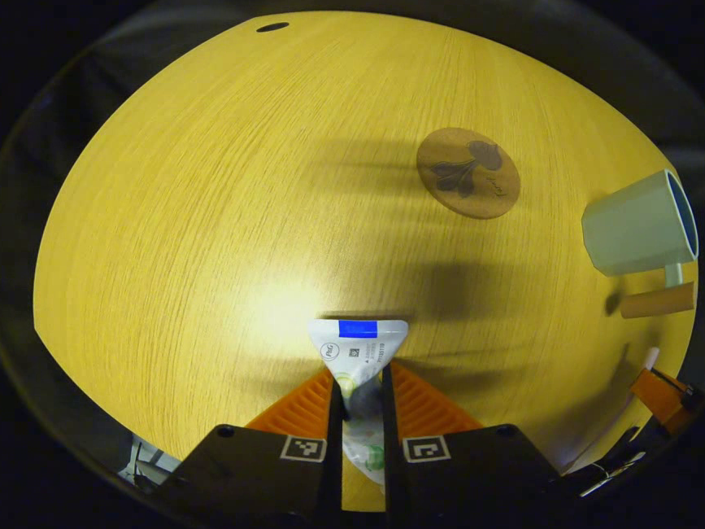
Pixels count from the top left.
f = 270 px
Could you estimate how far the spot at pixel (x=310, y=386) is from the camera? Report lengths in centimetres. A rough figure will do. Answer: Roughly 11 centimetres from the viewpoint.
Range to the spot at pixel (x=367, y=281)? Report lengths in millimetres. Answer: It's 149 millimetres away.
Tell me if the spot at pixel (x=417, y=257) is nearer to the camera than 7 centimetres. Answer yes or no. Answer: no
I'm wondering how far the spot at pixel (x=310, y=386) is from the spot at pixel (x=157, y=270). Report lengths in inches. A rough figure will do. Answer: Straight line: 6 inches.
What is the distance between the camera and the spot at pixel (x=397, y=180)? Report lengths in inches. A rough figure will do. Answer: 6 inches, roughly.
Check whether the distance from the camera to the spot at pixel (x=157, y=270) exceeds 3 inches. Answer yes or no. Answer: yes
